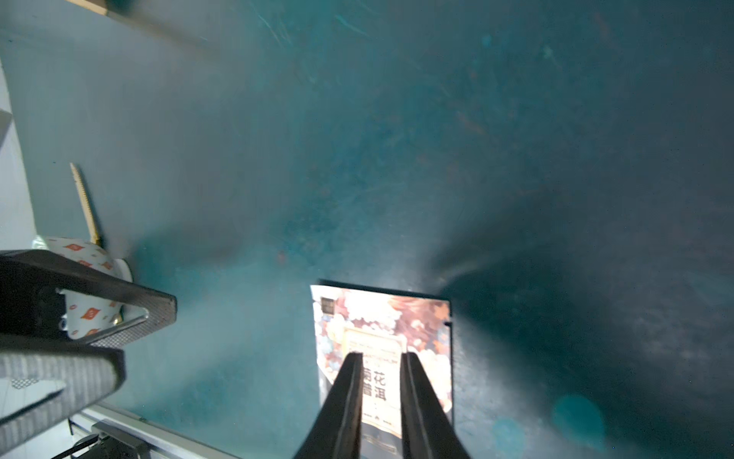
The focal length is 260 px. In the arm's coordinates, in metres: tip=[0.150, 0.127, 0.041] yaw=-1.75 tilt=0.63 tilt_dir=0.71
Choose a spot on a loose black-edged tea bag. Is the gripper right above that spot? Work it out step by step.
Loose black-edged tea bag: at (381, 317)
Spot straight below the gripper: (408, 333)
Offset right in the picture: about -0.014 m
Offset up in the picture: about 0.005 m
Picture right, in the arm's axes = (cos(yaw), sin(yaw)) = (cos(-1.75), sin(-1.75)) = (-0.178, -0.984)
Picture up, in the arm's axes = (-sin(yaw), cos(yaw)) = (0.984, -0.178)
Move = offset right * picture right + offset up * picture up = -0.014 * (-0.178, -0.984) + 0.005 * (0.984, -0.178) = (0.007, 0.013) m
New position = tip + move = (0.150, 0.127) + (0.007, 0.013) = (0.157, 0.140) m
Distance to move = sqrt(0.007^2 + 0.013^2) = 0.015 m
Lined up (within 0.02 m)? 0.015 < 0.02, so yes
